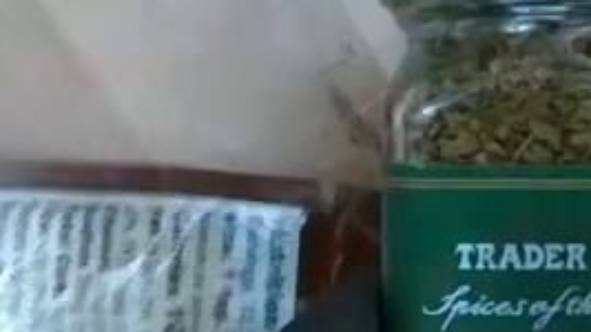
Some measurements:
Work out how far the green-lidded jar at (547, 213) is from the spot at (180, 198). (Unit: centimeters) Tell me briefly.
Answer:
Approximately 6.9cm.
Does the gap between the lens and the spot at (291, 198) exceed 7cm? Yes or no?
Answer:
Yes.
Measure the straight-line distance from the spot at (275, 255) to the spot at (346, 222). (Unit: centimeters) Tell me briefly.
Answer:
Straight line: 1.4cm.
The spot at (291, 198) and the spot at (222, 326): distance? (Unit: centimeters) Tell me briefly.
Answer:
Roughly 2.6cm in a straight line.
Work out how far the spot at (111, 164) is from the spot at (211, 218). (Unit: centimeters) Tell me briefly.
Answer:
Best guess: 2.0cm.
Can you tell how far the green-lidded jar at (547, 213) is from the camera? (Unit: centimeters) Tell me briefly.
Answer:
Looks like 7.8cm.
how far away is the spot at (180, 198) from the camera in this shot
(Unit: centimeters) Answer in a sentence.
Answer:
It's about 12.9cm away.
